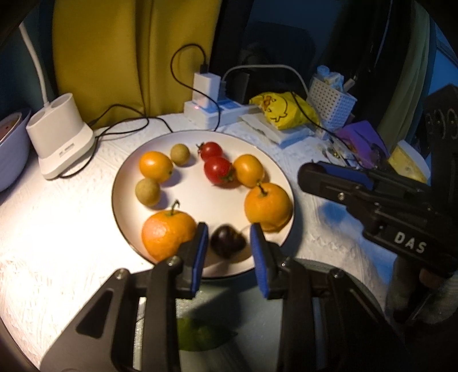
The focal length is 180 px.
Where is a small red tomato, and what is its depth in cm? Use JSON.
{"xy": [218, 169], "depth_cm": 17.1}
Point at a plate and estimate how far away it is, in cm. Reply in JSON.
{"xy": [215, 205], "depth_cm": 17.0}
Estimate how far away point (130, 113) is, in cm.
25.4
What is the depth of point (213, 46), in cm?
23.2
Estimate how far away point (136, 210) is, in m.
0.142
